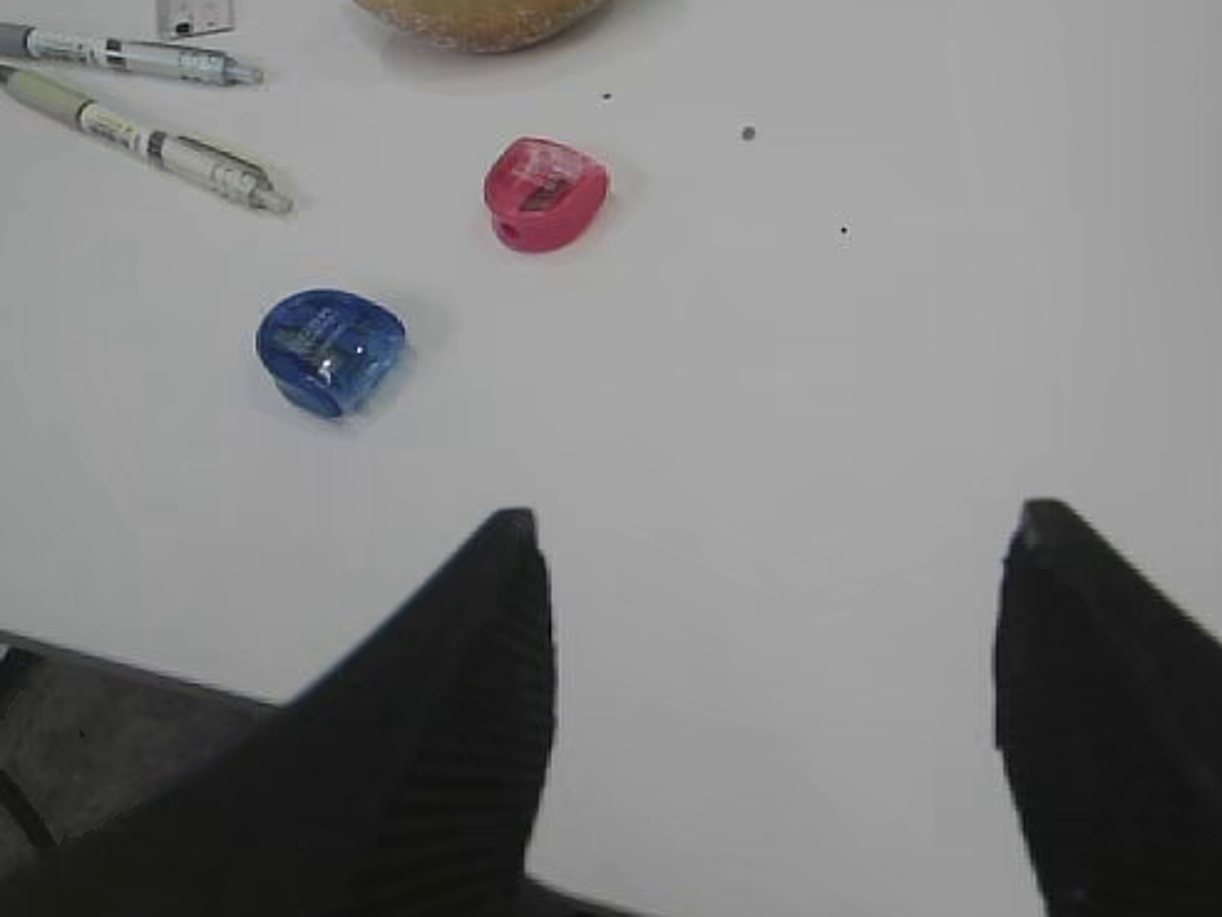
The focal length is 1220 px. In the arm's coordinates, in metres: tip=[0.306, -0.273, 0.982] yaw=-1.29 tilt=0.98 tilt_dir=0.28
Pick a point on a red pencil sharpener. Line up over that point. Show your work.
Red pencil sharpener: at (545, 187)
Where the gripper would land: (757, 845)
Error right in the image ≈ -0.070 m
Error up in the image ≈ 0.207 m
Image right, in the arm's axes = (cos(yaw), sin(yaw)) = (cos(-1.29), sin(-1.29)) = (0.277, -0.961)
Image up, in the arm's axes = (-sin(yaw), cos(yaw)) = (0.961, 0.277)
Move = error right × image right + error up × image up = -0.070 × (0.277, -0.961) + 0.207 × (0.961, 0.277) = (0.180, 0.125) m
Target = tip + move = (0.306, -0.273) + (0.180, 0.125) = (0.486, -0.148) m
Length of the move = √(0.180² + 0.125²) = 0.219 m
Lined up already (within 0.02 m)? 0.219 ≥ 0.02, so no
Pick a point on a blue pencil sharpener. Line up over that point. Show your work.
Blue pencil sharpener: at (324, 341)
Where the gripper would land: (757, 845)
Error right in the image ≈ -0.133 m
Error up in the image ≈ 0.145 m
Image right, in the arm's axes = (cos(yaw), sin(yaw)) = (cos(-1.29), sin(-1.29)) = (0.277, -0.961)
Image up, in the arm's axes = (-sin(yaw), cos(yaw)) = (0.961, 0.277)
Move = error right × image right + error up × image up = -0.133 × (0.277, -0.961) + 0.145 × (0.961, 0.277) = (0.103, 0.168) m
Target = tip + move = (0.306, -0.273) + (0.103, 0.168) = (0.409, -0.105) m
Length of the move = √(0.103² + 0.168²) = 0.197 m
Lined up already (within 0.02 m)? 0.197 ≥ 0.02, so no
